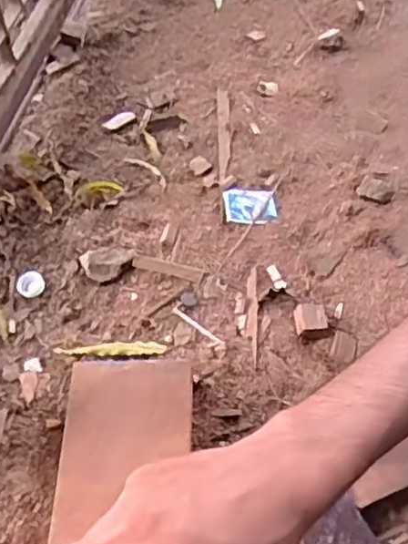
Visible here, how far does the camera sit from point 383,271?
75.4 centimetres

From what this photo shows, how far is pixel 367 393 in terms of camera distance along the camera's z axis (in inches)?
13.31

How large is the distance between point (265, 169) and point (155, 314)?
0.883 ft

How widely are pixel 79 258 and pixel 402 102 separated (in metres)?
0.556

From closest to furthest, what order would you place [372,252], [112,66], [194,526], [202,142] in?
1. [194,526]
2. [372,252]
3. [202,142]
4. [112,66]

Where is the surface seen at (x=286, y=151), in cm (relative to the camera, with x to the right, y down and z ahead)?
(11.6, -16.7, 86.6)

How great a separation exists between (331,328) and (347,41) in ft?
1.831

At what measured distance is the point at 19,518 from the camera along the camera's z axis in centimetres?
58.9

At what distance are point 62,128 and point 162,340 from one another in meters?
0.384

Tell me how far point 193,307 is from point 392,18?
68.6 cm

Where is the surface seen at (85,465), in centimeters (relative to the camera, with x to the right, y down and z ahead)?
(-10.6, 17.4, 57.0)

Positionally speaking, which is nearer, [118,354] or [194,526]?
[194,526]

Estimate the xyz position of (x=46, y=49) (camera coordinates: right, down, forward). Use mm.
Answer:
(-242, -343, 979)

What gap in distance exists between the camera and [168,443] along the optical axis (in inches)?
22.66

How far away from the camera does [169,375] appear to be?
0.614 metres

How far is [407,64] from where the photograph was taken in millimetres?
1014

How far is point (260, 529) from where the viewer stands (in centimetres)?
29.7

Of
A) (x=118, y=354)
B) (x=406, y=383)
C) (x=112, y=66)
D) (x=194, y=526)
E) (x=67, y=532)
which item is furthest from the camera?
(x=112, y=66)

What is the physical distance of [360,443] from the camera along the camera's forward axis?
0.322 meters

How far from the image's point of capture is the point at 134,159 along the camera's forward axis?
0.873 metres

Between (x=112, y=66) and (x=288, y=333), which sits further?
(x=112, y=66)

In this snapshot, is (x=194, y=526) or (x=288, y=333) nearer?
(x=194, y=526)

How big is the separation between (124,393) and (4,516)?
15.6 centimetres
